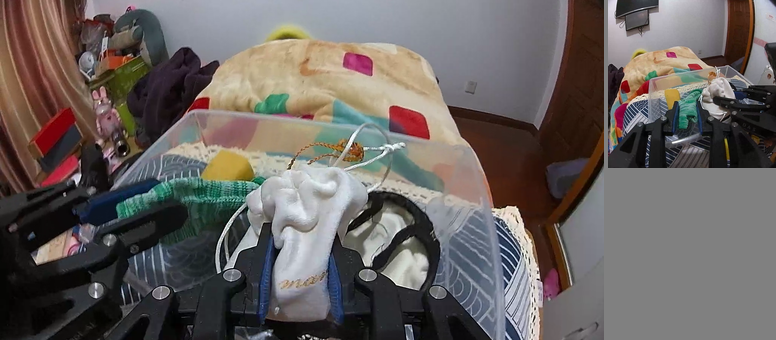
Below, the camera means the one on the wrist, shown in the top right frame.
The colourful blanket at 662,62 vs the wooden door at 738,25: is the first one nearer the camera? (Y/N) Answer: Y.
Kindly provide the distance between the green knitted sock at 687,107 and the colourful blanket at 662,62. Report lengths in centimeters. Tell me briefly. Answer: About 51.4 cm, straight-line.
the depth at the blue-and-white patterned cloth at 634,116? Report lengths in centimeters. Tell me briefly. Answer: Maybe 16.3 cm.
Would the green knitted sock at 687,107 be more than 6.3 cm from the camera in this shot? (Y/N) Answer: Y.
